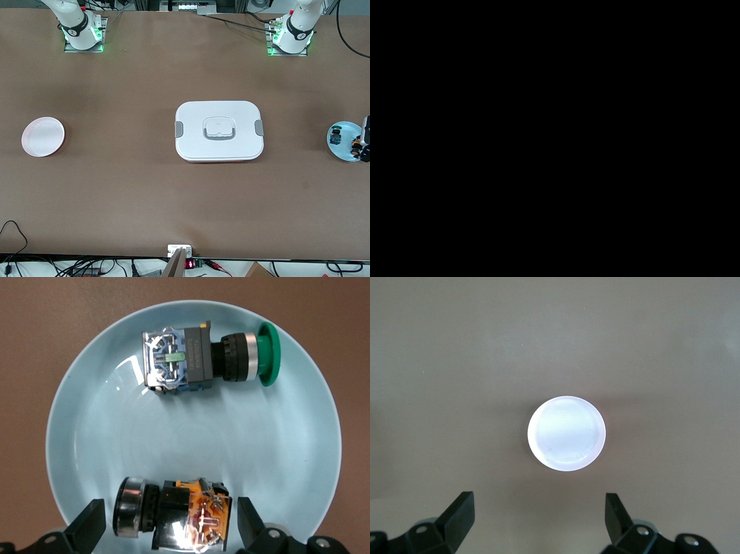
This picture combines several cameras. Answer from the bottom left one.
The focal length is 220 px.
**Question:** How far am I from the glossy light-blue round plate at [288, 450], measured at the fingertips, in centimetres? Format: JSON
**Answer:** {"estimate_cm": 9.1}

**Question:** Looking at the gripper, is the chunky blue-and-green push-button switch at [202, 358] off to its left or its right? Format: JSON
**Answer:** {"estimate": "right"}

